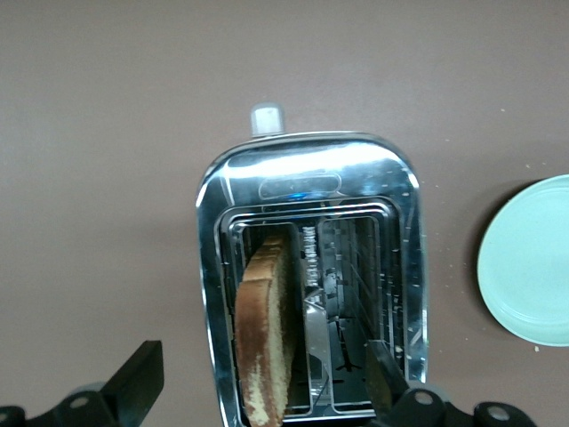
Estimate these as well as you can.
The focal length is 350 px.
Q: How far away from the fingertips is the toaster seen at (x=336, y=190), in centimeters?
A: Around 10.4 cm
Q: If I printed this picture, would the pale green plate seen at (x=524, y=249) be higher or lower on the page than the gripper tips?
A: Higher
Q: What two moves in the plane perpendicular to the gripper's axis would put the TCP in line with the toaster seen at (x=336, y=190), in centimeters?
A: 4.1 cm to the right, 7.4 cm up
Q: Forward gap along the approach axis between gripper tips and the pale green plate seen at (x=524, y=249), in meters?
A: Around 0.236 m
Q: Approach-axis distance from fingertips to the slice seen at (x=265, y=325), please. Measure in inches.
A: Around 1.1 in
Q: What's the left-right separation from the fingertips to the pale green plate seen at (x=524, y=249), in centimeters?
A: 28.7 cm to the right
